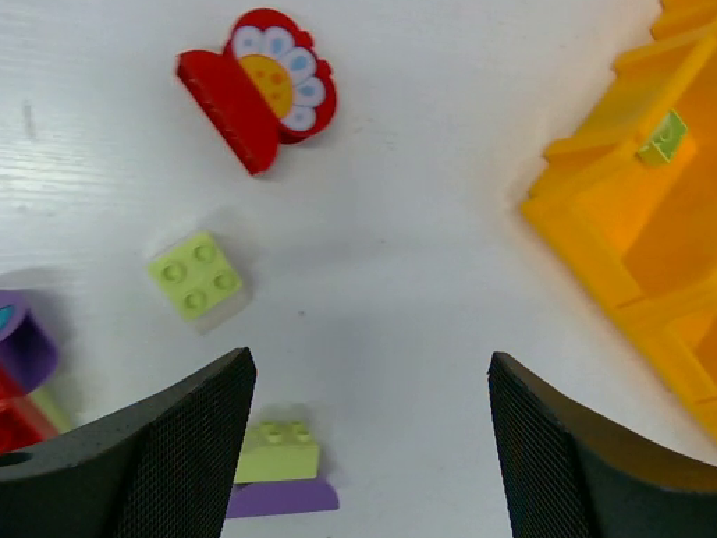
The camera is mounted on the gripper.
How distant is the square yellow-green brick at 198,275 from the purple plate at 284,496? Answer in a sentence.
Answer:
The purple plate at 284,496 and the square yellow-green brick at 198,275 are 0.126 metres apart.
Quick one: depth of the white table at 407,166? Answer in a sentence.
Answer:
Seen from the camera, the white table at 407,166 lies at a depth of 0.333 metres.
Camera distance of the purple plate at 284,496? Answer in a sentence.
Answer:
The range from the camera to the purple plate at 284,496 is 0.286 metres.
